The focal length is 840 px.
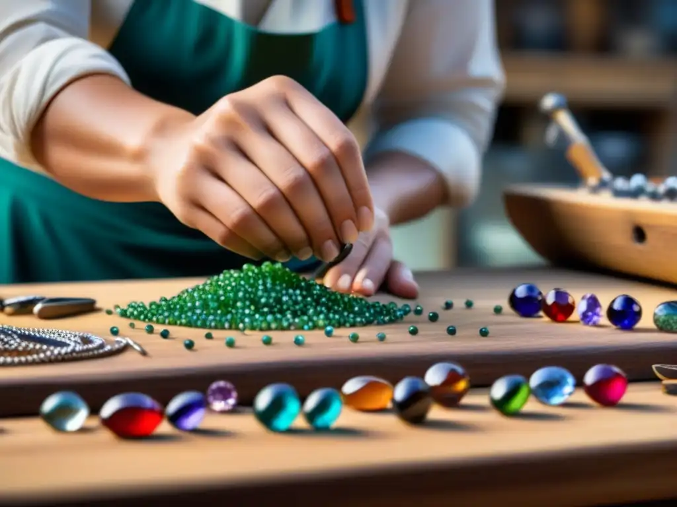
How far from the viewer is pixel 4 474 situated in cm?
30

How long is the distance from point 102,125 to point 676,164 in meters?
1.78

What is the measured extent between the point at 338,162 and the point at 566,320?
189 mm

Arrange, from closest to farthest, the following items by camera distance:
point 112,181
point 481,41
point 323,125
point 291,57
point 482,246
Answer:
1. point 323,125
2. point 112,181
3. point 291,57
4. point 481,41
5. point 482,246

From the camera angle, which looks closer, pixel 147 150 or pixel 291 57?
pixel 147 150

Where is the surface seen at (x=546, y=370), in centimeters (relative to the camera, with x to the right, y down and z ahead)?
(10, 5, 39)

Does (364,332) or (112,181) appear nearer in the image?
(364,332)

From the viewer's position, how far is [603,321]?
56 cm

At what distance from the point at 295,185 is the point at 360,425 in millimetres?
191

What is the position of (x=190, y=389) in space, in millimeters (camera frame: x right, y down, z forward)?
(-71, 65, 407)

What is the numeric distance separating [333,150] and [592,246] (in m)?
0.40

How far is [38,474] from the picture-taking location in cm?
30

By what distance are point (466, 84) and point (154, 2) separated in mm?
388

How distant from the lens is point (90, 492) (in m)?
0.28

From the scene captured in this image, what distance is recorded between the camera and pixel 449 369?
0.39 m

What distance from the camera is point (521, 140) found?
7.04 feet

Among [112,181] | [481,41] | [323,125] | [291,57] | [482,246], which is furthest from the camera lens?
[482,246]

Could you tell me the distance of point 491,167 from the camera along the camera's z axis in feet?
6.44

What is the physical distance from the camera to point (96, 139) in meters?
0.62

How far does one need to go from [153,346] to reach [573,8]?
1921 mm

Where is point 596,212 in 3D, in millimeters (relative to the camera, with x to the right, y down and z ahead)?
(238, -38, 780)

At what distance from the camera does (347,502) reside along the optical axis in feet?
0.98

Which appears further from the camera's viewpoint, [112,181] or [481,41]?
[481,41]
